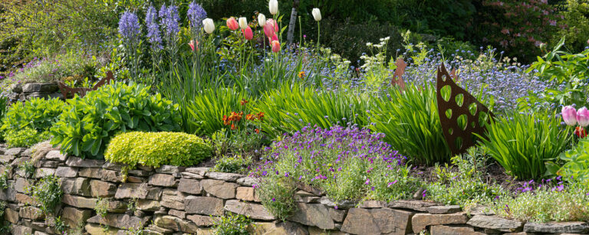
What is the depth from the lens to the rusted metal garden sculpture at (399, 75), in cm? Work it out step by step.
Edge pixels: (402, 58), (400, 89)
Physical span across the line of sight ≈ 29.4 cm
Apparent span = √((402 − 400)² + (89 − 58)²) = 31 px
Focal length ≈ 530 px
Depth = focal length × physical span / apparent span = 530 × 29.4 / 31 = 502.6 cm
